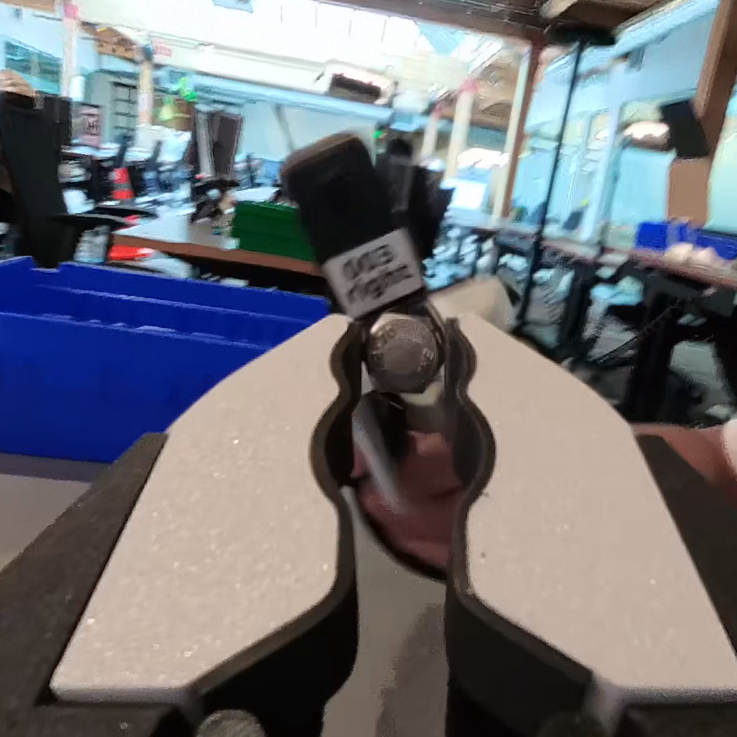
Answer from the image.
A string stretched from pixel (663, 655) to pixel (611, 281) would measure 133.2 in.
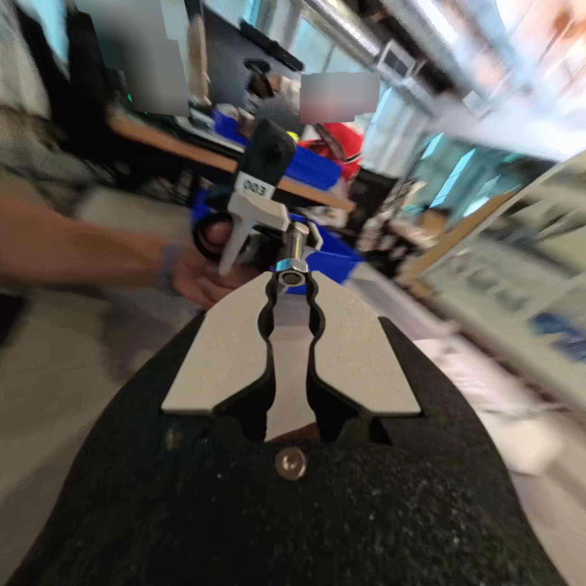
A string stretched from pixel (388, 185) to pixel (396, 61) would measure 172.3 in.
